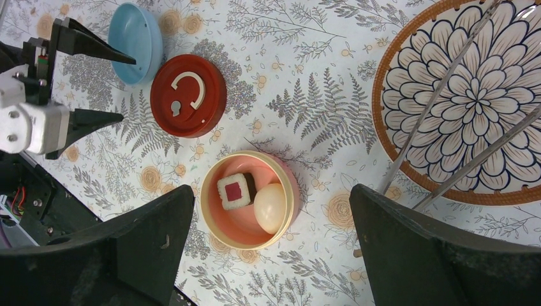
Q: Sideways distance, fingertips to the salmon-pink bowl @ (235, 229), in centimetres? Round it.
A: Something like 5 centimetres to the left.
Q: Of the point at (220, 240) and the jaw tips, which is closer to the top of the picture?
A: The jaw tips are nearer the top of the picture than the point at (220, 240).
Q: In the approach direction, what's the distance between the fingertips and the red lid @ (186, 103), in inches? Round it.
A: Something like 9 inches.
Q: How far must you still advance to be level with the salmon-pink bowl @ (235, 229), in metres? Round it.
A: Still 0.07 metres.
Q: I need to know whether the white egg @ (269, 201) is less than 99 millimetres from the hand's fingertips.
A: No.
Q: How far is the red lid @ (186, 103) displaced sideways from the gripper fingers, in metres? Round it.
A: My estimate is 0.12 metres to the left.
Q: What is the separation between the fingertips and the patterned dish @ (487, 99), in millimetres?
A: Something like 261 millimetres.
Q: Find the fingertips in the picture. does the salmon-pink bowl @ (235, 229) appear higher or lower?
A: In the picture, the salmon-pink bowl @ (235, 229) appears lower than the fingertips.
